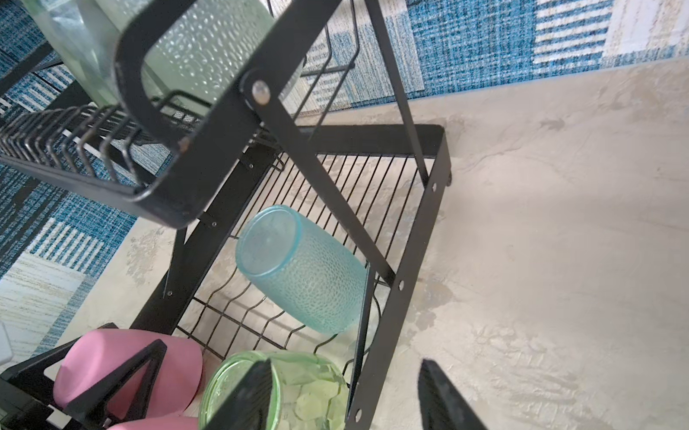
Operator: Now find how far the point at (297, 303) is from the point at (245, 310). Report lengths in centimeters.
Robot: I get 15.1 cm.
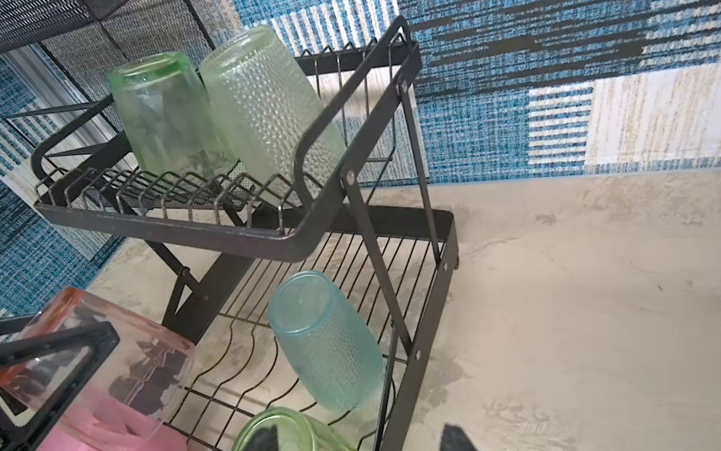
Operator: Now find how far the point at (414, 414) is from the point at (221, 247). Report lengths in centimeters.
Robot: I get 24.3 cm.
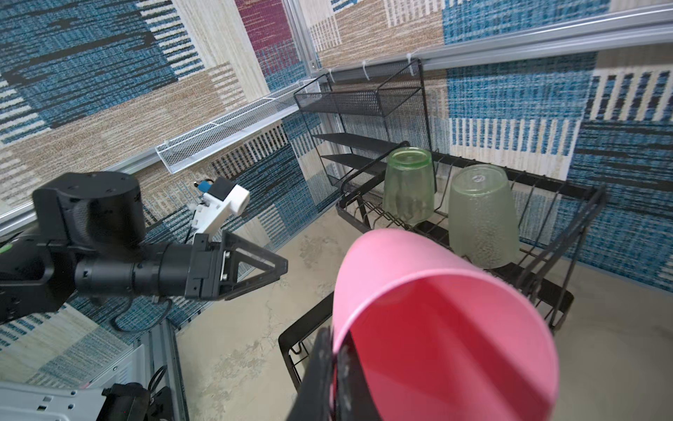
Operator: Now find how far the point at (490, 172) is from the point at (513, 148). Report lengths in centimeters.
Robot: I get 28.1 cm.
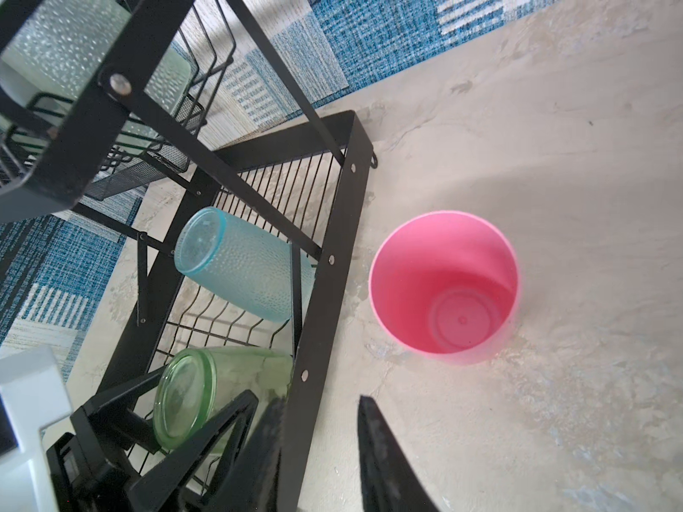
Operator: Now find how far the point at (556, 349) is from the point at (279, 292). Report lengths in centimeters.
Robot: I get 21.6 cm.
